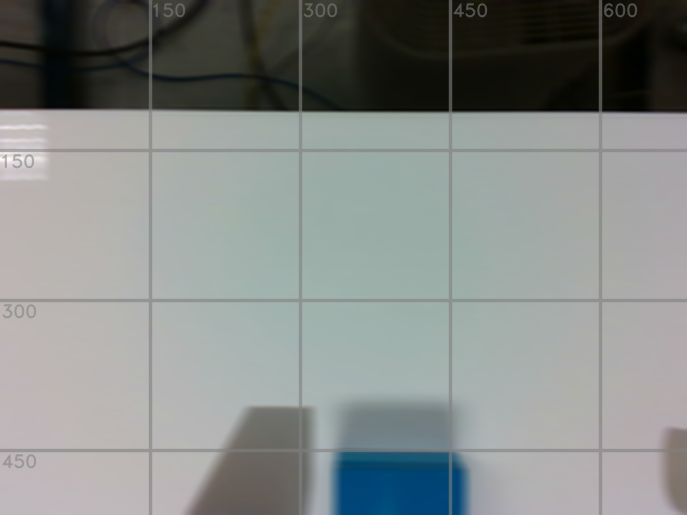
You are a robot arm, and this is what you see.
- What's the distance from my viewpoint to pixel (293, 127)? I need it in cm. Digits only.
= 36.6
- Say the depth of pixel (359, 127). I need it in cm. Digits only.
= 36.6
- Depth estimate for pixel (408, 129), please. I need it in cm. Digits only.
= 36.7
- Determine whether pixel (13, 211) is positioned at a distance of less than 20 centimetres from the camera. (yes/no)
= no
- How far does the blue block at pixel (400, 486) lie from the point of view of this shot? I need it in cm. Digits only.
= 34.5
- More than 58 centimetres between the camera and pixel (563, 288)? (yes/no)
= no
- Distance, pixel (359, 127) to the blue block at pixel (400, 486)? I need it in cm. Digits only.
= 19.4
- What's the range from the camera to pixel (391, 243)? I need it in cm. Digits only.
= 36.9
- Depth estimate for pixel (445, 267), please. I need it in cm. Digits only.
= 37.0
